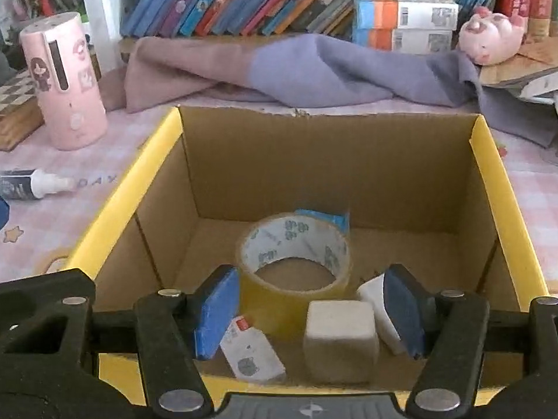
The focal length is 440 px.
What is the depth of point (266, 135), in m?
0.334
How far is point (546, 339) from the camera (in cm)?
7.0
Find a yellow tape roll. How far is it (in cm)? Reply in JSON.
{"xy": [294, 255], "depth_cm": 34.8}
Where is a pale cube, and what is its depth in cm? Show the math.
Pixel: (341, 339)
Opposite edges: (302, 342), (379, 342)
Span in pixels = 379 - 302 = 77 px
Physical span ~ 4.4 cm
Depth = focal length * physical span / span in pixels = 440 * 4.4 / 77 = 25.1 cm
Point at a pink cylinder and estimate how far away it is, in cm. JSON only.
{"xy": [64, 80], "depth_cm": 45.3}
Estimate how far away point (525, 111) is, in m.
0.515
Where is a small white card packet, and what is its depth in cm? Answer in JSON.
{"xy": [253, 351], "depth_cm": 26.8}
